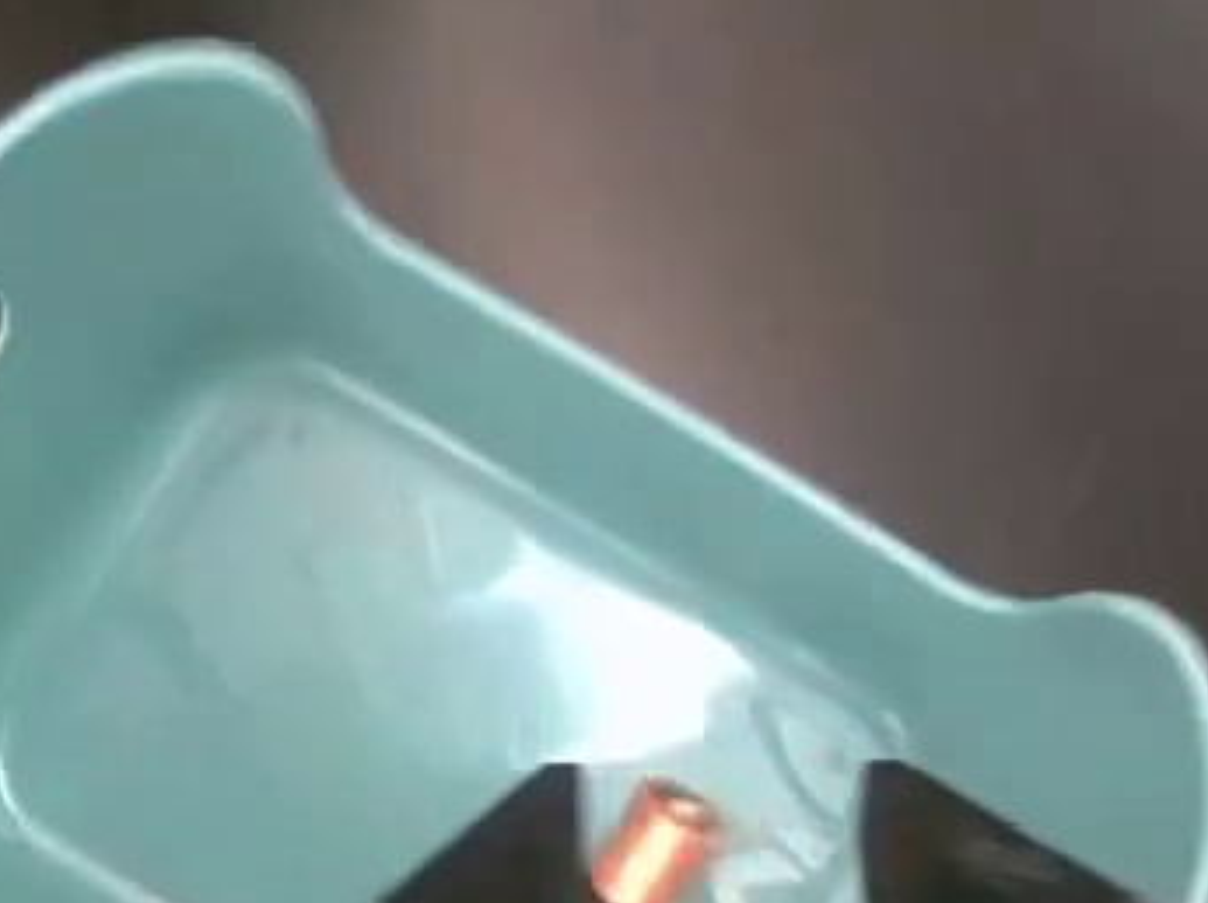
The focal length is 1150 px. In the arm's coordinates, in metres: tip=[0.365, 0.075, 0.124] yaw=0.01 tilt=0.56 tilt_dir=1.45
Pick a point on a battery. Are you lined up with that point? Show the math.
Battery: pixel (656, 855)
Spot straight below the gripper: (609, 832)
Offset right in the image: about 0.009 m
Offset up in the image: about -0.004 m
Image right, in the arm's axes = (cos(yaw), sin(yaw)) = (cos(0.01), sin(0.01)) = (1.000, 0.010)
Image up, in the arm's axes = (-sin(yaw), cos(yaw)) = (-0.010, 1.000)
Move = offset right * image right + offset up * image up = 0.009 * (1.000, 0.010) + (-0.004) * (-0.010, 1.000) = (0.009, -0.004) m
Target = tip + move = (0.365, 0.075) + (0.009, -0.004) = (0.374, 0.071) m
Length of the move = sqrt(0.009^2 + (-0.004)^2) = 0.010 m
Lined up (within 0.02 m)? 0.010 < 0.02, so yes
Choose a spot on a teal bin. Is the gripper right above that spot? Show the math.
Teal bin: pixel (299, 558)
Spot straight below the gripper: (609, 832)
Offset right in the image: about -0.063 m
Offset up in the image: about 0.056 m
Image right, in the arm's axes = (cos(yaw), sin(yaw)) = (cos(0.01), sin(0.01)) = (1.000, 0.010)
Image up, in the arm's axes = (-sin(yaw), cos(yaw)) = (-0.010, 1.000)
Move = offset right * image right + offset up * image up = -0.063 * (1.000, 0.010) + 0.056 * (-0.010, 1.000) = (-0.064, 0.055) m
Target = tip + move = (0.365, 0.075) + (-0.064, 0.055) = (0.301, 0.130) m
Length of the move = sqrt((-0.064)^2 + 0.055^2) = 0.084 m
Lined up (within 0.02 m)? 0.084 >= 0.02, so no
